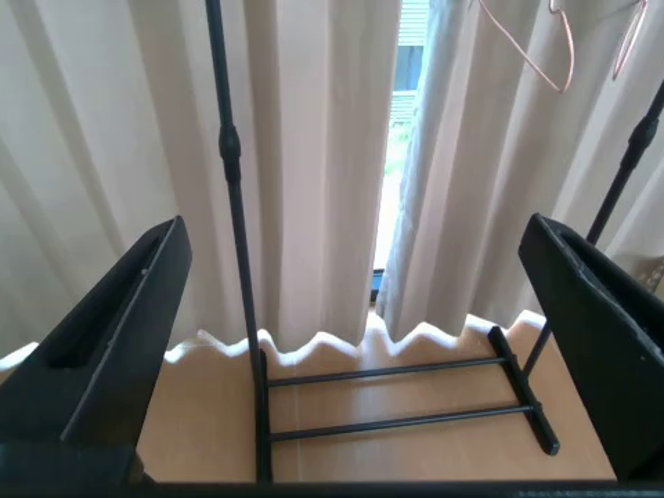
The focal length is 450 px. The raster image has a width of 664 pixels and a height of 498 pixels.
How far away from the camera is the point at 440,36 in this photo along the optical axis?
2.750ft

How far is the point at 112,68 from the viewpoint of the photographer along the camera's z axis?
839 millimetres

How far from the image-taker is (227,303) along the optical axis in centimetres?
128.1

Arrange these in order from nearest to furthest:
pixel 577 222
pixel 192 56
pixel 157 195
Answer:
pixel 192 56 < pixel 157 195 < pixel 577 222

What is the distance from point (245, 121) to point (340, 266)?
18.78 inches

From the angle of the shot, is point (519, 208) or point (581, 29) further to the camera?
point (519, 208)

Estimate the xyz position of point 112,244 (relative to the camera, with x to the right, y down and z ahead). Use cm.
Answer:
(-54.2, -1.2, 111.1)

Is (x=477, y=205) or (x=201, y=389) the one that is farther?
(x=201, y=389)

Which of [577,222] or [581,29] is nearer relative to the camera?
[581,29]

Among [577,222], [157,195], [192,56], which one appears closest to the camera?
[192,56]

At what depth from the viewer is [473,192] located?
1.10 metres

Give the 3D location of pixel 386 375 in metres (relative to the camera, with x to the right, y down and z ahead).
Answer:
(0.163, 0.379, 1.361)

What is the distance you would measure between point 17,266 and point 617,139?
1.51 m

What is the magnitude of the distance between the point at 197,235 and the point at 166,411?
1.751ft

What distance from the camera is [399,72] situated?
922 mm

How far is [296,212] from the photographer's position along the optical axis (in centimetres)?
106.9

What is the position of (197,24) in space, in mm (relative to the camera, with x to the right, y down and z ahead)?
(-241, -402, 803)

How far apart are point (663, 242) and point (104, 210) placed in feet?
4.84

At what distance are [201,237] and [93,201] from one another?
0.25 m

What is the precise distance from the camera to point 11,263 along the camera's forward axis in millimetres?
1136

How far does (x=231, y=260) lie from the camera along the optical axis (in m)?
1.18

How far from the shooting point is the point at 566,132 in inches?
40.17

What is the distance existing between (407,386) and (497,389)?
10.36 inches
